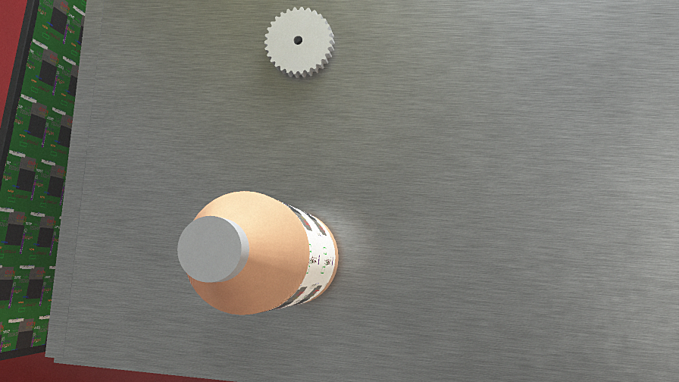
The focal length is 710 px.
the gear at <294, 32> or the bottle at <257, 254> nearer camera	The bottle.
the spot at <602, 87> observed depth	0.477 m.
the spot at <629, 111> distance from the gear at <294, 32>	0.235 m.
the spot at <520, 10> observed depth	0.491 m.
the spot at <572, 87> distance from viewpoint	0.480 m.
